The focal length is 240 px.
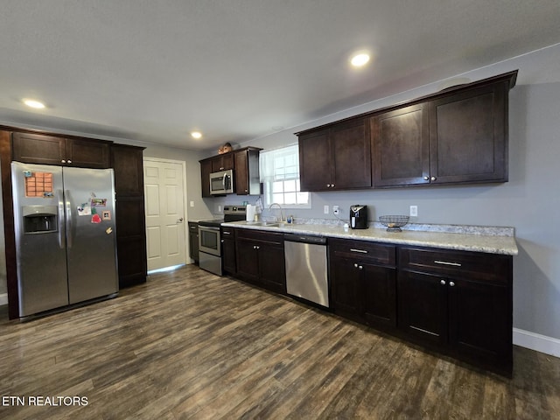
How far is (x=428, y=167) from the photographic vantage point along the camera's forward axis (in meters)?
2.20

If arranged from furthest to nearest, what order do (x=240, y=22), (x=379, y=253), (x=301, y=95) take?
1. (x=301, y=95)
2. (x=379, y=253)
3. (x=240, y=22)

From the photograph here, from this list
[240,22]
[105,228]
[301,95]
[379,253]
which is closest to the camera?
[240,22]

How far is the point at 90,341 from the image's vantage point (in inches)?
88.5

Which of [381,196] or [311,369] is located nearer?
[311,369]

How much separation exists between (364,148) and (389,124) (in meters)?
0.33

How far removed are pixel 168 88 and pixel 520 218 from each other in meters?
3.43

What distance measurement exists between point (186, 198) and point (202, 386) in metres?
3.96

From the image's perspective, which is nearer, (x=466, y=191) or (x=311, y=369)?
(x=311, y=369)

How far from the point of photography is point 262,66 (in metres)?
2.04

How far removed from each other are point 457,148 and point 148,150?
4.76 m

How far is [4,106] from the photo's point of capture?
2.68 meters

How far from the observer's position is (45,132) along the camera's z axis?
2.87 m

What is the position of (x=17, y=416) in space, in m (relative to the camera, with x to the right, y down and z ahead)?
(-1.61, 1.27, 1.46)

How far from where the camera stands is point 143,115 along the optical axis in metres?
3.08

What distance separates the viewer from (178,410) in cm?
147

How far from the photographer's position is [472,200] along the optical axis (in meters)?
2.22

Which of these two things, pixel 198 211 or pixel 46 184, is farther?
pixel 198 211

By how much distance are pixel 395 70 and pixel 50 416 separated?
361 cm

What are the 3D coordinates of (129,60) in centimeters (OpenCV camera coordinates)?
(-120, -119, 189)

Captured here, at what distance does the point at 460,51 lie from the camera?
1.91 meters

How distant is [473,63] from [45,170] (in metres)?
4.59

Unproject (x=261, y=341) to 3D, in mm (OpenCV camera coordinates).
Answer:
(-172, 1205, 2174)
